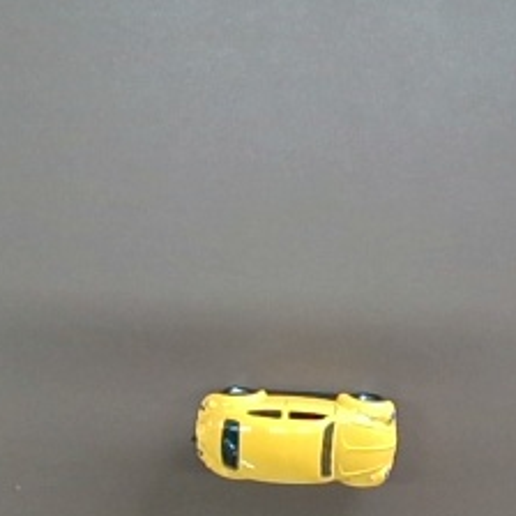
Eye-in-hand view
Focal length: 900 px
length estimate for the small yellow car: 10.5 centimetres
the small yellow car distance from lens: 44.7 centimetres
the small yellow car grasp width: 4.7 centimetres
